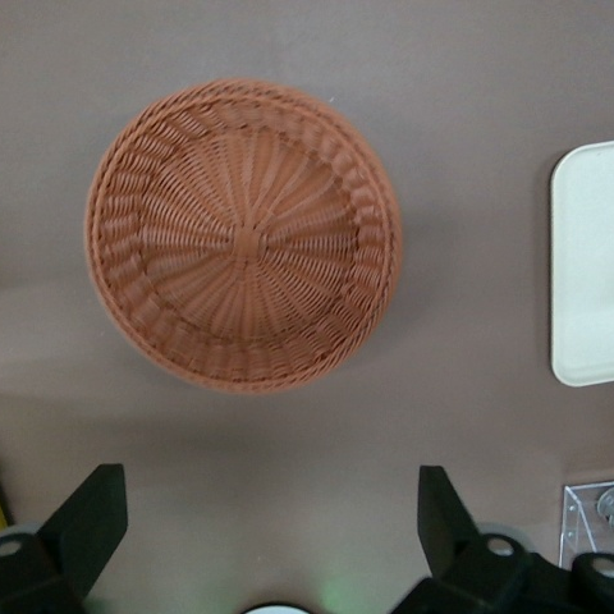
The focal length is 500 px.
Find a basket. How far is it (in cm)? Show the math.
Position in the image: (242, 224)
Edge pixels: (130, 122), (356, 348)
Size in the image = sqrt((356 - 130)^2 + (348 - 122)^2) = 320 px
Real size: about 28.8 cm
Distance = focal length * real size / size in the image = 500 * 28.8 / 320 = 45.0 cm
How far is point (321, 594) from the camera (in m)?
0.671
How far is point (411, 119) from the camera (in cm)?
47.8
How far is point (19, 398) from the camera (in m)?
0.563
